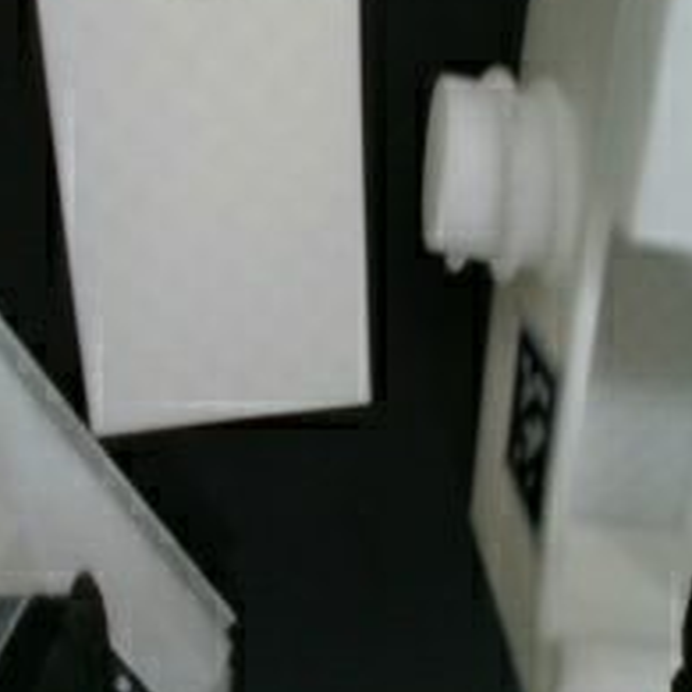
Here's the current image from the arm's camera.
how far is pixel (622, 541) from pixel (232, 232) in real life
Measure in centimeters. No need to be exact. about 12cm
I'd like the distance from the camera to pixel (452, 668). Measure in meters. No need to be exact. about 0.17m
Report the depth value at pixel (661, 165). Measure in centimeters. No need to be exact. about 8cm
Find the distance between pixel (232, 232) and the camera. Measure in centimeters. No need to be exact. about 11cm
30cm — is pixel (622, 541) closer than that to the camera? yes
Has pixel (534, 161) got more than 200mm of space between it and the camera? no
